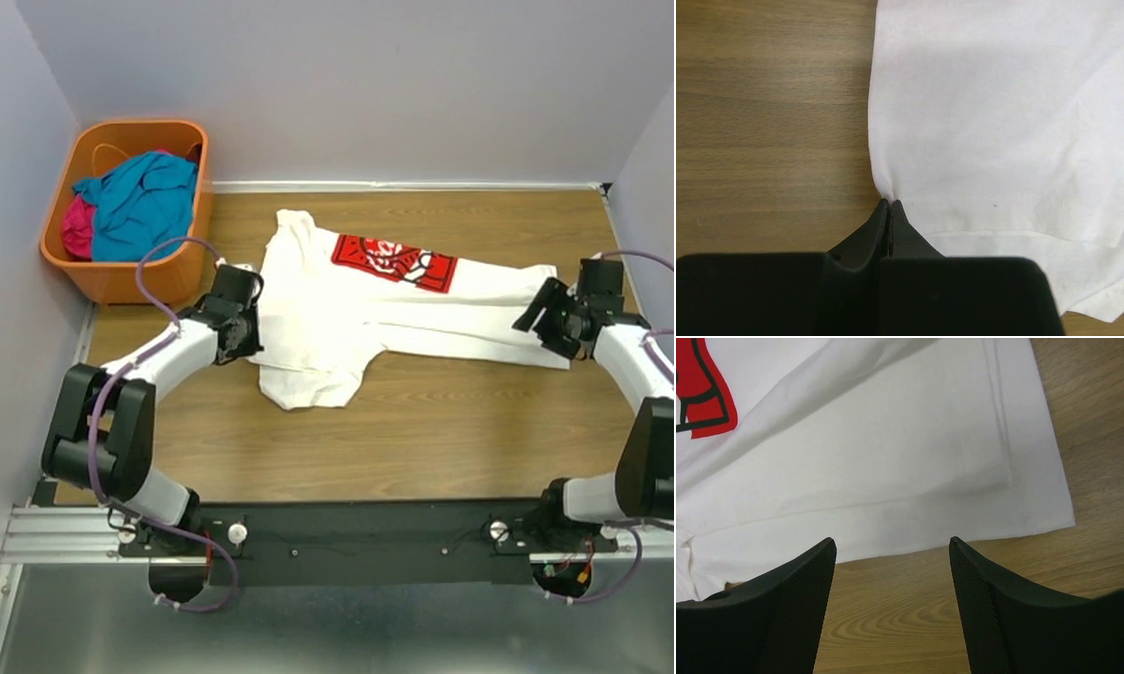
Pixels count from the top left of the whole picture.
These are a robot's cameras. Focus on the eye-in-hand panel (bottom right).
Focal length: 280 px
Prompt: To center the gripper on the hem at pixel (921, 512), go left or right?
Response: right

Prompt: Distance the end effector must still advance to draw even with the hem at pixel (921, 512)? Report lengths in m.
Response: 0.051

